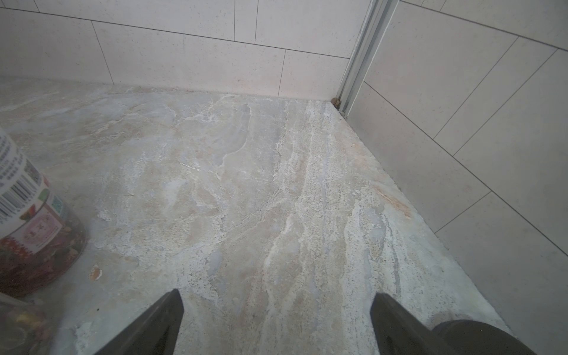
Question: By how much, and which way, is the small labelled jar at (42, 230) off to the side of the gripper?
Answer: left 14.8 cm

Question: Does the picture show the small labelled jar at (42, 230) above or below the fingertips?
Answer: above

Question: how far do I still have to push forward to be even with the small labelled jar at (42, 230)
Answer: 3.7 cm

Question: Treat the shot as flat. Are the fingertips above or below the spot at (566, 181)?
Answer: below

